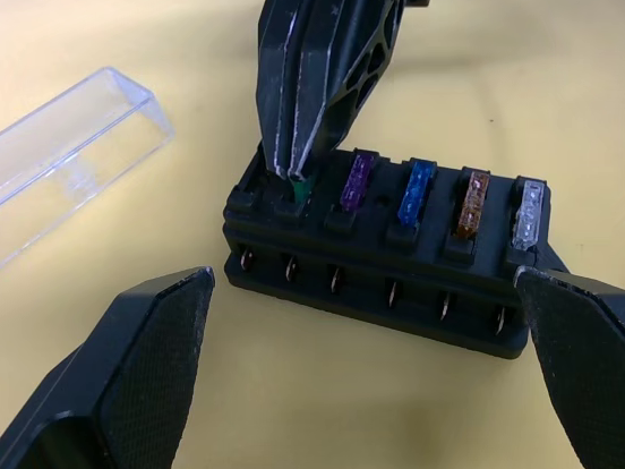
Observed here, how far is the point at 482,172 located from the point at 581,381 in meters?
0.067

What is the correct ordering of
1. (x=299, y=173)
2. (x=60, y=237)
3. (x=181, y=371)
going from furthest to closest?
1. (x=60, y=237)
2. (x=299, y=173)
3. (x=181, y=371)

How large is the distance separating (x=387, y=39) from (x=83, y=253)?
12.5 cm

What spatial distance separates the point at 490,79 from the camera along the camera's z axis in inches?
7.72

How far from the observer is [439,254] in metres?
0.118

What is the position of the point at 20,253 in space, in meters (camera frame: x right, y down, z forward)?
(-0.107, 0.007, 0.163)

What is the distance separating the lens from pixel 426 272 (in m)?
0.120

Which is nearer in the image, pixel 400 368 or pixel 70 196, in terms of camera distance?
pixel 400 368

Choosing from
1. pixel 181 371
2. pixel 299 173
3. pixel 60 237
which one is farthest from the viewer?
pixel 60 237

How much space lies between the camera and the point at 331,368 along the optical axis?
0.428 feet

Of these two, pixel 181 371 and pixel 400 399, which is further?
pixel 400 399

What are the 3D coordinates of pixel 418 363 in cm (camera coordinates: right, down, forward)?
(3.1, 3.8, 12.9)

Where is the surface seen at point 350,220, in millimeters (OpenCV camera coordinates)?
(10, -4, 123)

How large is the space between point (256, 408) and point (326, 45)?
0.095m

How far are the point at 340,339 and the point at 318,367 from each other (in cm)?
1.1

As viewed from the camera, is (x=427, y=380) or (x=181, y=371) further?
(x=427, y=380)

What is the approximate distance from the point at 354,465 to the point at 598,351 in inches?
2.70

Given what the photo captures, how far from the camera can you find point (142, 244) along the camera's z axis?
0.530 ft

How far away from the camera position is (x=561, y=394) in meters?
0.081

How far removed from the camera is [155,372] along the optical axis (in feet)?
0.232

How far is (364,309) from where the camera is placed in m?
0.132

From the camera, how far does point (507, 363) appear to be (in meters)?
0.126
